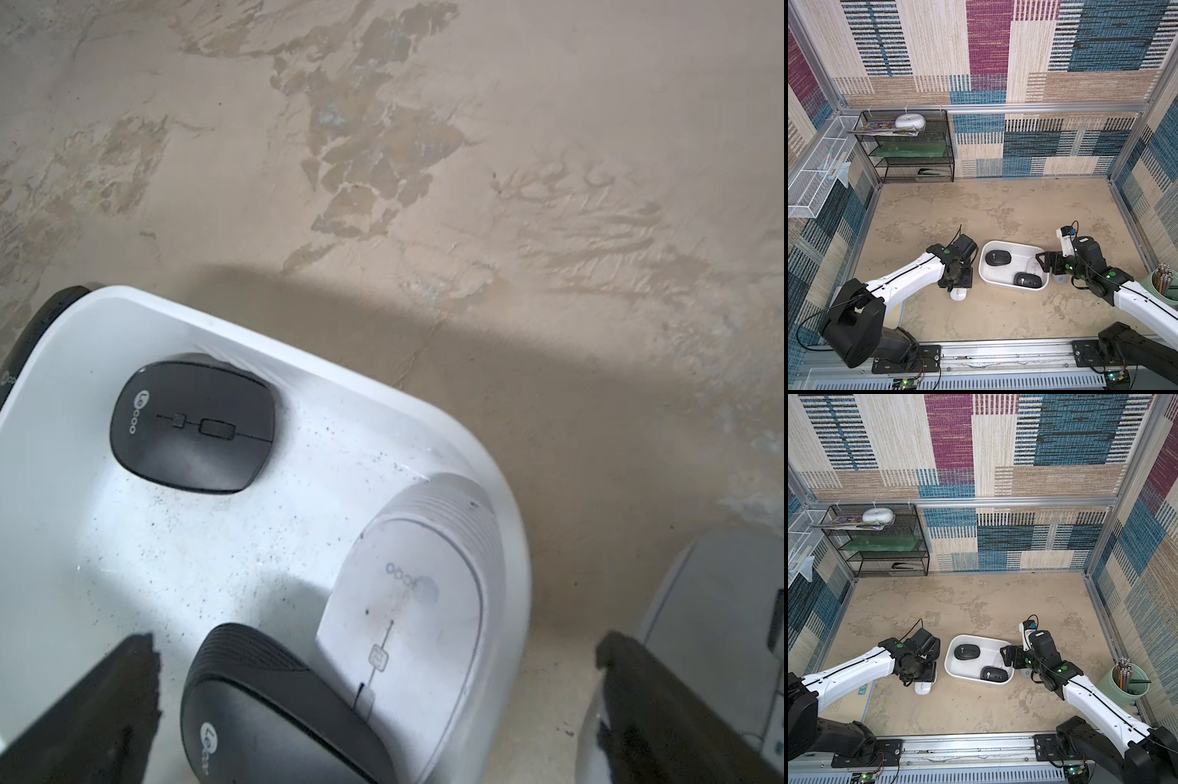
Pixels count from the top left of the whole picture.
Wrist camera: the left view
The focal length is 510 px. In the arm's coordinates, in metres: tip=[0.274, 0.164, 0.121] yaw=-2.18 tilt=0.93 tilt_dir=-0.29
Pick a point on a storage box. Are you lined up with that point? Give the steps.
Storage box: at (40, 559)
Spot straight below the gripper: (478, 647)
Offset right in the image ≈ -0.226 m
Offset up in the image ≈ 0.032 m
Image right, in the arm's axes = (cos(yaw), sin(yaw)) = (cos(-2.18), sin(-2.18)) = (-0.572, -0.820)
Image up, in the arm's axes = (-sin(yaw), cos(yaw)) = (0.820, -0.572)
Move = offset right * image right + offset up * image up = -0.226 * (-0.572, -0.820) + 0.032 * (0.820, -0.572) = (0.156, 0.167) m
Target = tip + move = (0.274, 0.164) + (0.156, 0.167) = (0.430, 0.331) m
Length of the move = sqrt(0.156^2 + 0.167^2) = 0.229 m
Lined up (within 0.02 m)? 0.229 >= 0.02, so no
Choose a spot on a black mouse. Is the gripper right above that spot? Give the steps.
Black mouse: at (283, 739)
Spot straight below the gripper: (478, 647)
Offset right in the image ≈ -0.064 m
Offset up in the image ≈ -0.027 m
Image right, in the arm's axes = (cos(yaw), sin(yaw)) = (cos(-2.18), sin(-2.18)) = (-0.572, -0.820)
Image up, in the arm's axes = (-sin(yaw), cos(yaw)) = (0.820, -0.572)
Move = offset right * image right + offset up * image up = -0.064 * (-0.572, -0.820) + (-0.027) * (0.820, -0.572) = (0.014, 0.068) m
Target = tip + move = (0.274, 0.164) + (0.014, 0.068) = (0.288, 0.232) m
Length of the move = sqrt(0.014^2 + 0.068^2) = 0.069 m
Lined up (within 0.02 m)? 0.069 >= 0.02, so no
